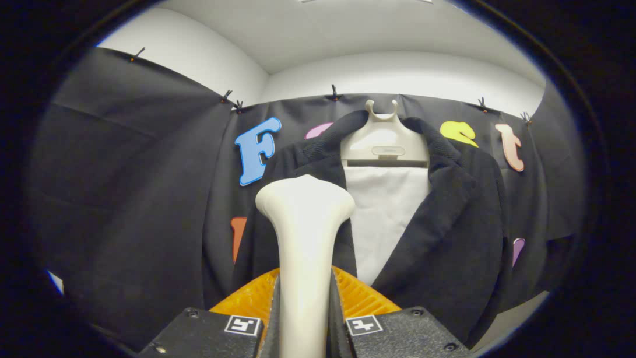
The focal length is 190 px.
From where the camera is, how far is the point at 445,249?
6.18 inches

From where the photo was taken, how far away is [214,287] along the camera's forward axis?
2.178ft

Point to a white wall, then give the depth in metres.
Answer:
[396, 74], 0.927 metres

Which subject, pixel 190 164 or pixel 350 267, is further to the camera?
pixel 190 164

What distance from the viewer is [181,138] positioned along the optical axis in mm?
665

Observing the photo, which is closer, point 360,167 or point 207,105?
point 360,167

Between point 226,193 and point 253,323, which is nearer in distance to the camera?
point 253,323

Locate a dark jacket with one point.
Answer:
(454, 226)

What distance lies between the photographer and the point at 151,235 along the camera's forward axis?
0.48 metres

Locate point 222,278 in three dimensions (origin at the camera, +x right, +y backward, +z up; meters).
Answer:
(-0.432, -0.653, -0.509)

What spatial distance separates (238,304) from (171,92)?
0.99 metres

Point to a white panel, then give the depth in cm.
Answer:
[382, 214], 20.8 cm

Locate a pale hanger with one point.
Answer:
(383, 139)

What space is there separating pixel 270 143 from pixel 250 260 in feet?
2.36

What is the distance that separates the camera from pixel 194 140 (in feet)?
2.41

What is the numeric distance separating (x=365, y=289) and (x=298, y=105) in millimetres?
1005

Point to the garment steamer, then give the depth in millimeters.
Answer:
[303,255], 109 millimeters

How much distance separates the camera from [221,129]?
900 millimetres

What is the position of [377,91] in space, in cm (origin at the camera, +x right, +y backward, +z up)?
(34.4, -93.0, 58.4)

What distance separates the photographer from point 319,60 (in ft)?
4.65

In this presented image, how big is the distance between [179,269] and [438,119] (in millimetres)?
1362

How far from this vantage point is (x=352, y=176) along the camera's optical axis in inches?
9.36
